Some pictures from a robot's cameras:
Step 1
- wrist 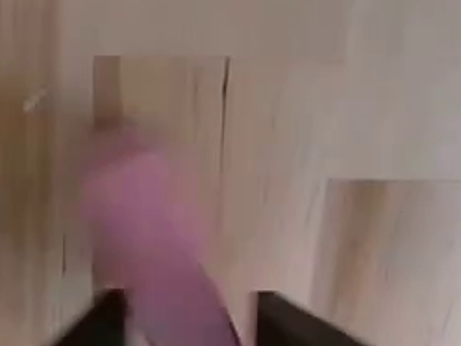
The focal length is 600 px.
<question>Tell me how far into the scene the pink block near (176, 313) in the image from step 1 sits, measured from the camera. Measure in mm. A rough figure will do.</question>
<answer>~108 mm</answer>
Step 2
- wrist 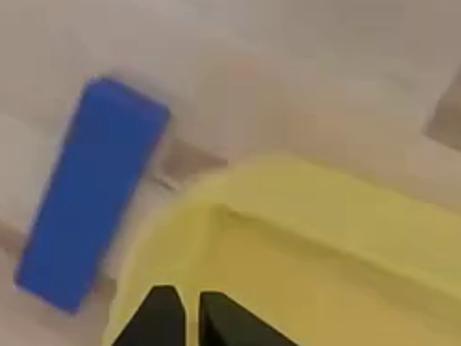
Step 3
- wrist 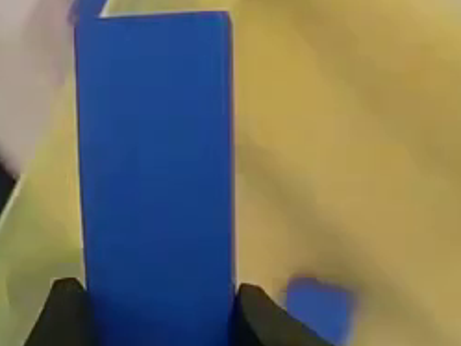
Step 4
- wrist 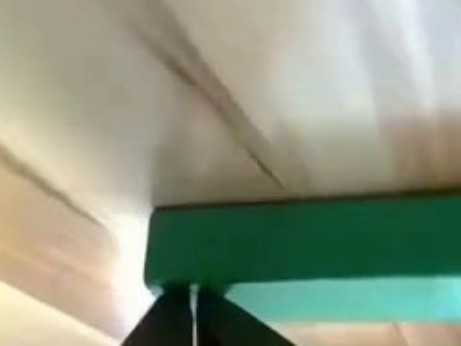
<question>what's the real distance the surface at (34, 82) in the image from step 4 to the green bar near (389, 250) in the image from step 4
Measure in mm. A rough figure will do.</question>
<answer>~61 mm</answer>
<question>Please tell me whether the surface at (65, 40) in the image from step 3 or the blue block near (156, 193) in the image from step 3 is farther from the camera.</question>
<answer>The surface at (65, 40) in the image from step 3</answer>
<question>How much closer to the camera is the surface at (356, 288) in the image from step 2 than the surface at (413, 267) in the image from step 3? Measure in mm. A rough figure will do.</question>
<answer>32 mm</answer>
